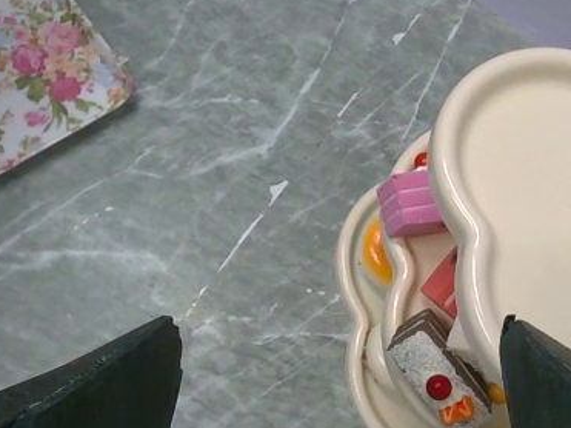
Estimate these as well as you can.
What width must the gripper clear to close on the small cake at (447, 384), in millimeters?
Just about 29 mm.
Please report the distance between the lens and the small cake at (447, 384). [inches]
It's roughly 12.7 in from the lens.
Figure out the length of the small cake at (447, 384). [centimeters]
6.9 cm.
